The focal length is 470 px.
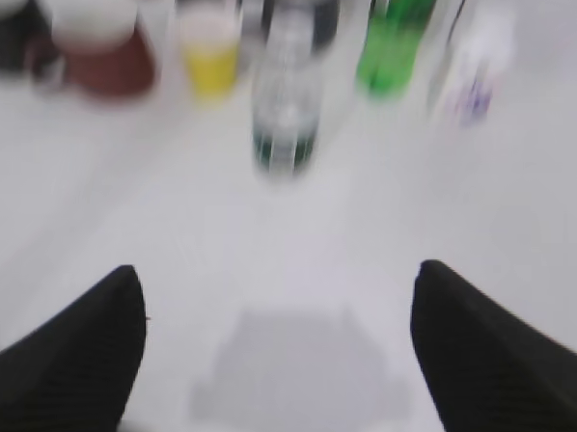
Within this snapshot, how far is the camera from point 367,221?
391mm

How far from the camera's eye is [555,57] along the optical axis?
48.7 cm

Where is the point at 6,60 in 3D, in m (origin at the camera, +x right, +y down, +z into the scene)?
(-0.271, -0.150, 0.453)

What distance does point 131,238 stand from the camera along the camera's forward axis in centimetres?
38.4

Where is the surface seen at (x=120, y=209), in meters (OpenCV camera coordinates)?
(-0.141, -0.005, 0.398)

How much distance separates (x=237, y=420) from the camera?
1.045 feet

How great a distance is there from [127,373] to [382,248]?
29.2 cm

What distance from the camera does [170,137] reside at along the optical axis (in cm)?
43.7

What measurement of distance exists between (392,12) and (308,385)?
0.333 metres

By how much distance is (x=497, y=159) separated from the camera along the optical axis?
1.385ft

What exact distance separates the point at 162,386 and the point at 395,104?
1.049 ft

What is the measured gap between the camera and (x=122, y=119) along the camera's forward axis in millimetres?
448

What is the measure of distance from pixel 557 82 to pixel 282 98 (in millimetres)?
291

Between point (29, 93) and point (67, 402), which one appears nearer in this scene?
point (67, 402)

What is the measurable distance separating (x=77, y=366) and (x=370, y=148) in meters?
0.372

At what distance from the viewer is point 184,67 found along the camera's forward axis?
0.475 meters

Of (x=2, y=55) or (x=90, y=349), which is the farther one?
(x=2, y=55)

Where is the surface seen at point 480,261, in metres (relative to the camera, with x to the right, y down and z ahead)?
(0.149, 0.036, 0.373)

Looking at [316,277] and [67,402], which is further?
[316,277]

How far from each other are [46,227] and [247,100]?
8.30 inches

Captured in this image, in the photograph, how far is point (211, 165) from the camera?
0.420 metres
